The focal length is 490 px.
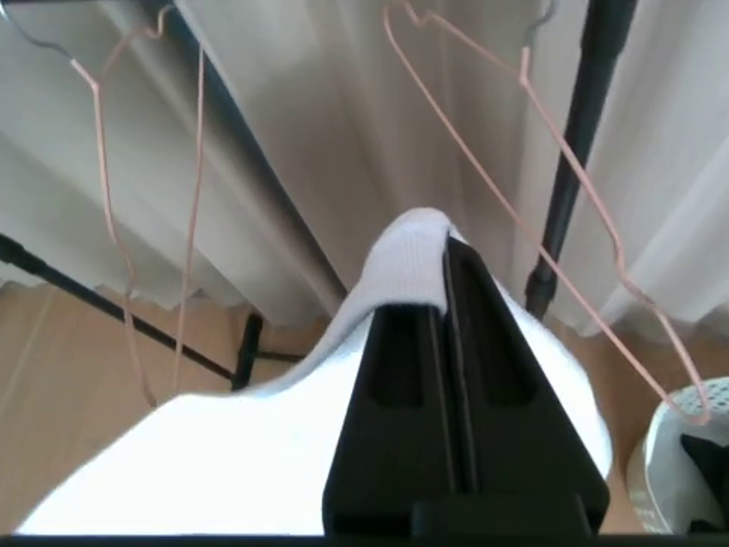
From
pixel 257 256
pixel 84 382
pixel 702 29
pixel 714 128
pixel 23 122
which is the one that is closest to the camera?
pixel 702 29

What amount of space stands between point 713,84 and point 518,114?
0.20 metres

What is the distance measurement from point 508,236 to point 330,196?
0.31m

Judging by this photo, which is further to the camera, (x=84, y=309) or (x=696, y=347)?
(x=84, y=309)

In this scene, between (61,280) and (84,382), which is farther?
(84,382)

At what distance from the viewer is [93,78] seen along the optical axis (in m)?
0.66

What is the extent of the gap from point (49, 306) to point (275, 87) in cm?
147.7

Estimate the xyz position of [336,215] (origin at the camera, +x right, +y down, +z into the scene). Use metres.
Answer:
(-0.048, -0.102, 0.878)

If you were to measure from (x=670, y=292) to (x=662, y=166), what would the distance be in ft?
1.59

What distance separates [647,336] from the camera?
4.011 ft

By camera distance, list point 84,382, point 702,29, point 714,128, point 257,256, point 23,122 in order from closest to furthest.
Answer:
point 702,29 < point 714,128 < point 23,122 < point 257,256 < point 84,382

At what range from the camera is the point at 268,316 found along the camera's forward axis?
139.4cm

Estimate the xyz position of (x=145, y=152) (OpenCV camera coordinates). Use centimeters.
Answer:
(-34.2, -18.8, 79.4)

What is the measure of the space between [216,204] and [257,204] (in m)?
0.16

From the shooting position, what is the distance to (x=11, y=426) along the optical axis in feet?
5.06

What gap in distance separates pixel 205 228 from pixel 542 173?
0.65 metres

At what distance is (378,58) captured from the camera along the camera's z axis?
0.53 meters

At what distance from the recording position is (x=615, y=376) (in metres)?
1.23

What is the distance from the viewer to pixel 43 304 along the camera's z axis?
172.0cm

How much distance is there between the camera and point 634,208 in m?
0.74

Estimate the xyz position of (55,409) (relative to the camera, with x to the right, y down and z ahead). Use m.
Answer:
(-0.926, 0.409, 1.536)

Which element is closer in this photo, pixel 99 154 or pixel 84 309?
pixel 99 154

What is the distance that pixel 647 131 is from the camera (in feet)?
1.99
